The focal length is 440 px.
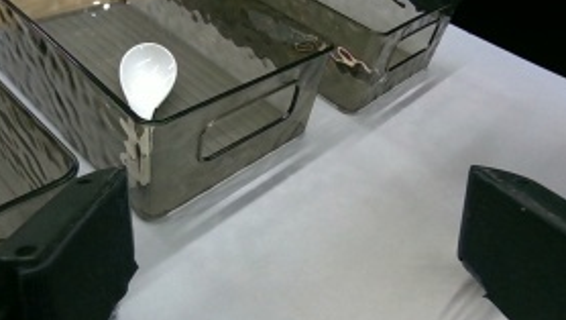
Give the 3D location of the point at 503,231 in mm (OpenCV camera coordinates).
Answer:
(40, 13, 81)

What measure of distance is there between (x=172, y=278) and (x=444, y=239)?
0.177 metres

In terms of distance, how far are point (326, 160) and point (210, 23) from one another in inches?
6.10

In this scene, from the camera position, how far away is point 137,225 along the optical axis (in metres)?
0.254

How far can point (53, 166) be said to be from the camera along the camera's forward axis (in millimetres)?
197

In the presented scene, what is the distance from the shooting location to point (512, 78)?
0.487 metres

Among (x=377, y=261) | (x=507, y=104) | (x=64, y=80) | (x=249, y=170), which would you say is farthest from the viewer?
(x=507, y=104)

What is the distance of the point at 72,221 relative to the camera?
7.3 cm

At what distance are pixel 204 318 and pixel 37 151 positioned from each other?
0.379ft

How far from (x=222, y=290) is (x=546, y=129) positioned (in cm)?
35.1

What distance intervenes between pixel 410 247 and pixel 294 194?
0.081m

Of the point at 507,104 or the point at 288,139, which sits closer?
the point at 288,139

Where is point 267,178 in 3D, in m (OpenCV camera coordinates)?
(-0.011, 0.013, 0.303)

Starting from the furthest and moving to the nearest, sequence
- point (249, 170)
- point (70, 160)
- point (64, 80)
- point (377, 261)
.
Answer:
point (249, 170)
point (377, 261)
point (64, 80)
point (70, 160)

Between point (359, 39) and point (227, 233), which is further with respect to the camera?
point (359, 39)

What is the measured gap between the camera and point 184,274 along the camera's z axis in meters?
0.238

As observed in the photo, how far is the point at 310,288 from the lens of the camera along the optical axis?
0.247m

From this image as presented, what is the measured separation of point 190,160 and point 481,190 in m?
0.183

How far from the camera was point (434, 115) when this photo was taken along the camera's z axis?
40.3 cm

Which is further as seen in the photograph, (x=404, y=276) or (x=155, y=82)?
(x=155, y=82)

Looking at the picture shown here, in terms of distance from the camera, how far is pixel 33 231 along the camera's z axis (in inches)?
2.75

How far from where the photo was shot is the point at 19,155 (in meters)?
0.232

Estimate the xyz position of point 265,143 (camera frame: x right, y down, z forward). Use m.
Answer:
(-0.012, -0.011, 0.305)
